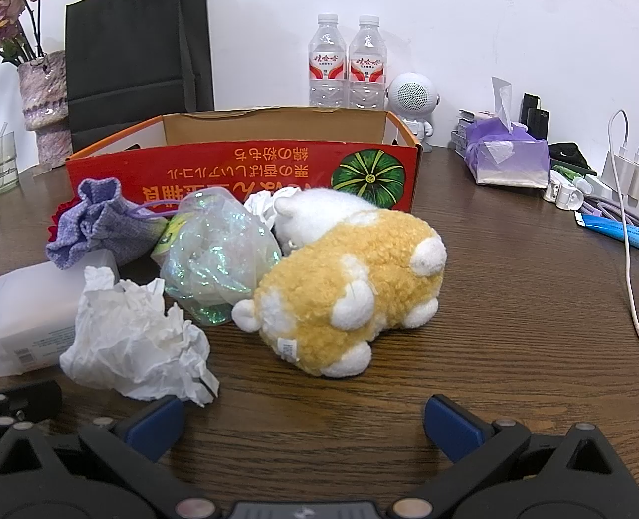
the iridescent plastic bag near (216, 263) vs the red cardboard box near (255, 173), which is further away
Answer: red cardboard box
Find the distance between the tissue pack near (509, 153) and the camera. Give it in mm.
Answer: 397
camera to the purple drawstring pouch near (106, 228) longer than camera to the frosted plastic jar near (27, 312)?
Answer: yes
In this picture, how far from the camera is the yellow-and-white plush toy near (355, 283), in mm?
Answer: 146
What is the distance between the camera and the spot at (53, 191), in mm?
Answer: 444
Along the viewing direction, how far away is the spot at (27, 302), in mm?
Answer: 148
